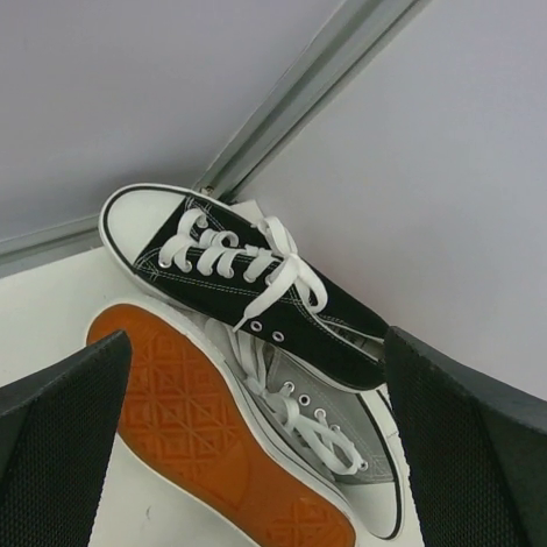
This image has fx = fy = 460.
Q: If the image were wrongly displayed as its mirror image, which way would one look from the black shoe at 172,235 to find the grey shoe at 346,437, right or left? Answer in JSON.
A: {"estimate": "left"}
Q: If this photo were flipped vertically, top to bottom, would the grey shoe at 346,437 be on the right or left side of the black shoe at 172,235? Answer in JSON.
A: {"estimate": "right"}
